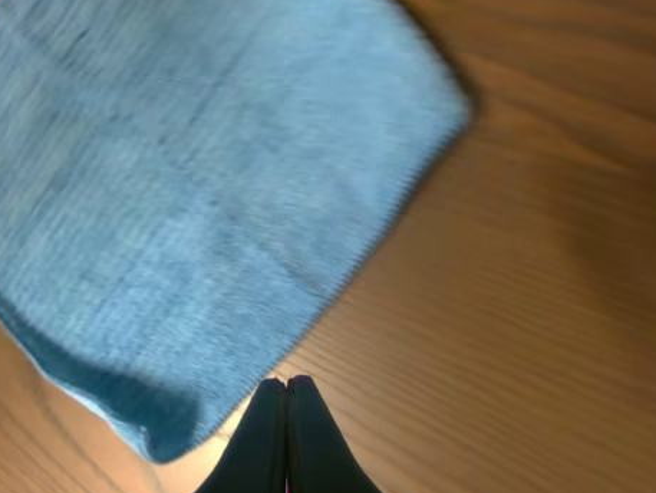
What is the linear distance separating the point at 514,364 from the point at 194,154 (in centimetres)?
19.2

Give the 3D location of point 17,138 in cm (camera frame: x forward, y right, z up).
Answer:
(28.8, -20.6, 7.2)

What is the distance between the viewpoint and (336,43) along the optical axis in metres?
0.236

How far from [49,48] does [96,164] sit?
3.54 inches

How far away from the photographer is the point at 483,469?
214mm

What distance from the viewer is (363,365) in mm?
229

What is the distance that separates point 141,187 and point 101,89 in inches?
2.75

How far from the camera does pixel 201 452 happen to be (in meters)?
0.249

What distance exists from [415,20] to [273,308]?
15.9 cm

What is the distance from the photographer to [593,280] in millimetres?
207

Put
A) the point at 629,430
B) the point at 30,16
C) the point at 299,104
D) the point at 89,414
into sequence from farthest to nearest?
the point at 30,16
the point at 89,414
the point at 299,104
the point at 629,430

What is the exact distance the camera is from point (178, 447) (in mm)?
238

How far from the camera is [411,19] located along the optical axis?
0.755 ft

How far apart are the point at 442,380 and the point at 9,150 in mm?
302

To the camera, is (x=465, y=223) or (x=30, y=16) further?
(x=30, y=16)

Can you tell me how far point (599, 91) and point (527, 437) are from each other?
0.498 feet

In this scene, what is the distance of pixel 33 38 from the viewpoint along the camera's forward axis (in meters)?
0.288

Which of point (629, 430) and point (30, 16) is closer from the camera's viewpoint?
point (629, 430)

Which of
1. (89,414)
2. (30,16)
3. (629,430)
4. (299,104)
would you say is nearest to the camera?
(629,430)

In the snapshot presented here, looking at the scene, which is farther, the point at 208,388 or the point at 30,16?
the point at 30,16

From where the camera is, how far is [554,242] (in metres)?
0.212

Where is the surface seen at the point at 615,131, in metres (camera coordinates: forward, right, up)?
(0.208, 0.120, 0.049)

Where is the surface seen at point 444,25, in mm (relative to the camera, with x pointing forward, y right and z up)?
(226, 55, 105)
